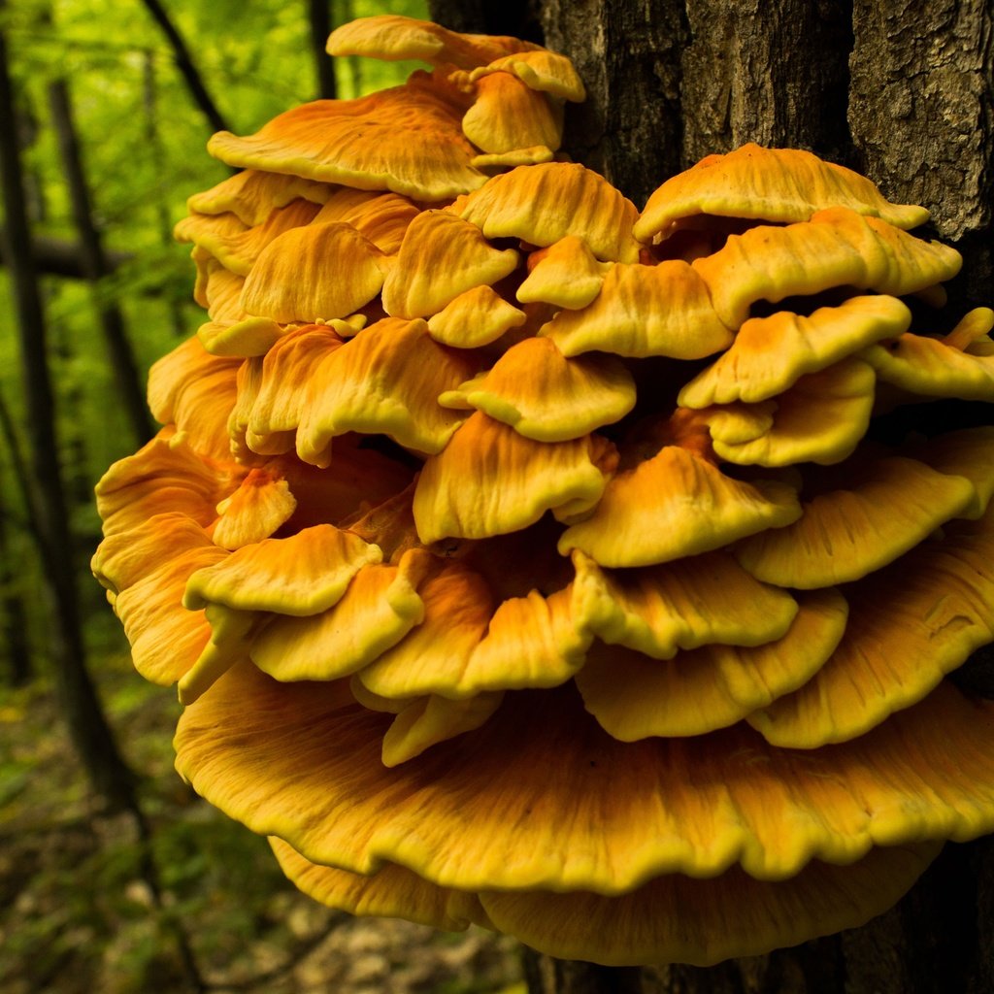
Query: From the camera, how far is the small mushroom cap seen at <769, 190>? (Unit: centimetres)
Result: 53.7 centimetres.
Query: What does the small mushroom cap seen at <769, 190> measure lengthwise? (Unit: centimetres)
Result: 12.0 centimetres.
